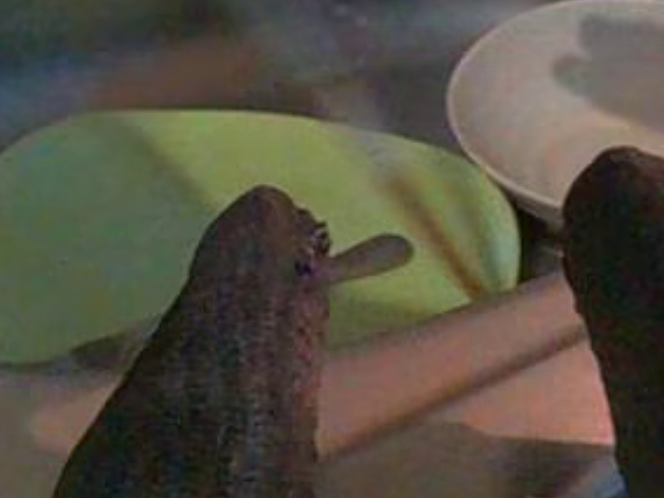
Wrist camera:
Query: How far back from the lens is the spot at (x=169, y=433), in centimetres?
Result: Approx. 6.7cm.
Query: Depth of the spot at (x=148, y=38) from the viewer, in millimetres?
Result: Approx. 475mm.
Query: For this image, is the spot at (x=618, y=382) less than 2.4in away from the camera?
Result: Nope.
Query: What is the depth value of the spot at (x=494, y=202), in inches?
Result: Approx. 16.4in.
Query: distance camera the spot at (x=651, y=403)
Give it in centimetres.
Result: Approx. 7.7cm.
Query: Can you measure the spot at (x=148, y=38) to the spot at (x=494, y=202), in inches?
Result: Approx. 7.7in.
